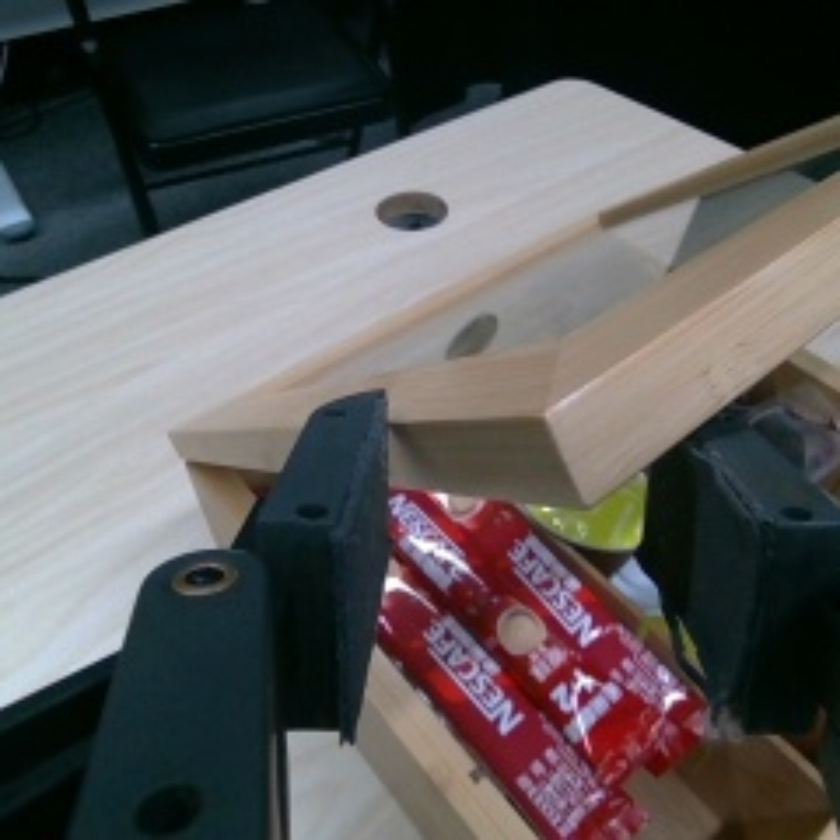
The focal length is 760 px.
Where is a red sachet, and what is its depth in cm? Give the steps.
Pixel: (544, 778)
Endpoints: (470, 747), (523, 696)
Span in the image = √((523 − 470)² + (747 − 696)²) = 74 px
Physical span ≈ 2.0 cm
Distance = focal length × physical span ÷ span in the image = 760 × 2.0 ÷ 74 = 20.5 cm
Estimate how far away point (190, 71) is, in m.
1.168
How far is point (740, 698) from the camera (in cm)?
7.9
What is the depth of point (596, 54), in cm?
147.9
